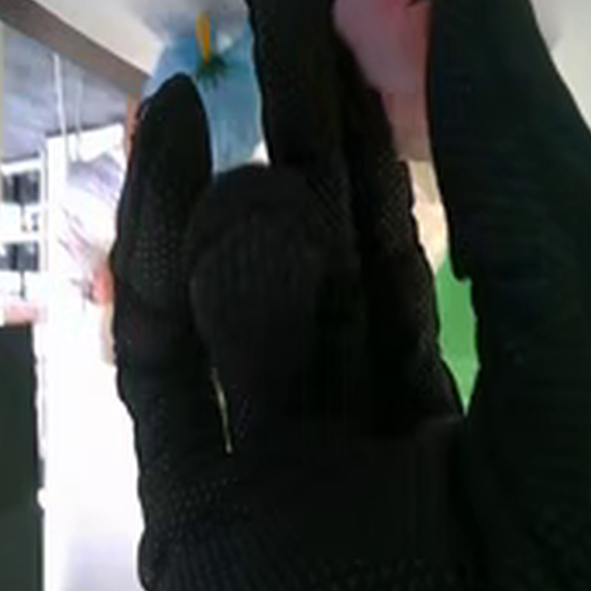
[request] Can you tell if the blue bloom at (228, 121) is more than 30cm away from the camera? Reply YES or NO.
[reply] NO
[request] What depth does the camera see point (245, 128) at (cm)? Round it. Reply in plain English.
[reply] 14cm from the camera.
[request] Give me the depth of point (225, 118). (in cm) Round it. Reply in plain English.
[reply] 14cm from the camera.
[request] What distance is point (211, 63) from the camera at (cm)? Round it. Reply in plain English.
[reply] Looks like 14cm.
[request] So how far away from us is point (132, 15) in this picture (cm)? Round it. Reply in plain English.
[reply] About 14cm.
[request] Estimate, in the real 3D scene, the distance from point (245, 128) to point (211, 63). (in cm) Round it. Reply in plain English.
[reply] It's about 2cm.
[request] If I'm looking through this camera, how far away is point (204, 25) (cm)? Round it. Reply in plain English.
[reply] Maybe 14cm.
